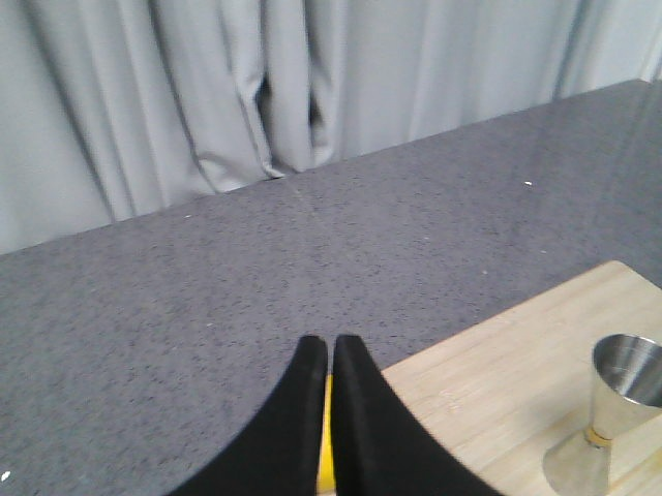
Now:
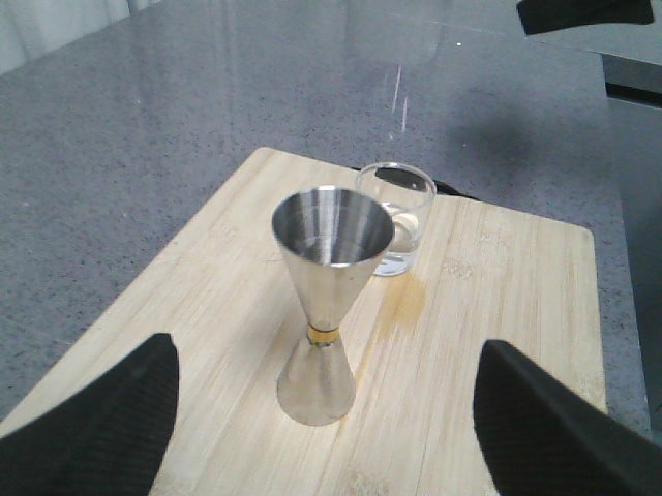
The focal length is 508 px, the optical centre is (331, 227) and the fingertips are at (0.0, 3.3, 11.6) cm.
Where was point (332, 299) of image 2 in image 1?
[616, 418]
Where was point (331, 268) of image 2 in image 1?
[622, 398]
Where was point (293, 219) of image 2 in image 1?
[610, 349]
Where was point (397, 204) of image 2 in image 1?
out of view
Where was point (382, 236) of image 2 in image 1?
out of view
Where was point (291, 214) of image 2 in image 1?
[610, 346]
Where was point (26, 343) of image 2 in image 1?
[399, 331]
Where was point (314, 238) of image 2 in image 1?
[622, 369]
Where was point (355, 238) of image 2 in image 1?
[655, 384]
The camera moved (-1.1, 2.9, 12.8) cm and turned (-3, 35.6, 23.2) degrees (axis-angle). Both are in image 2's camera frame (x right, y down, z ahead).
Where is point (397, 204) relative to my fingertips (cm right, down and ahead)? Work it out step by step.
Match in image 1: out of view, so can't triangulate
Depth ≈ 32.3 cm
Right of the camera = (x − centre x) × depth ÷ focal length = (397 − 331) × 32.3 ÷ 508 = 4.2 cm
Down from the camera = (y − centre y) × depth ÷ focal length = (204 − 227) × 32.3 ÷ 508 = -1.5 cm
Offset = (right, down, depth) − fingertips = (4.2, -1.5, 32.3) − (0.0, 3.3, 11.6) = (4.2, -4.8, 20.7) cm
Would closing now pinch that exact spot? no
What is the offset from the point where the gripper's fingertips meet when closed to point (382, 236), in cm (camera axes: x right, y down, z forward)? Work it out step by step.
Match in image 1: out of view, so can't triangulate
Depth ≈ 19.7 cm
Right of the camera = (x − centre x) × depth ÷ focal length = (382 − 331) × 19.7 ÷ 508 = 2.0 cm
Down from the camera = (y − centre y) × depth ÷ focal length = (236 − 227) × 19.7 ÷ 508 = 0.3 cm
Offset = (right, down, depth) − fingertips = (2.0, 0.3, 19.7) − (0.0, 3.3, 11.6) = (2.0, -3.0, 8.1) cm
Would closing now pinch that exact spot? no
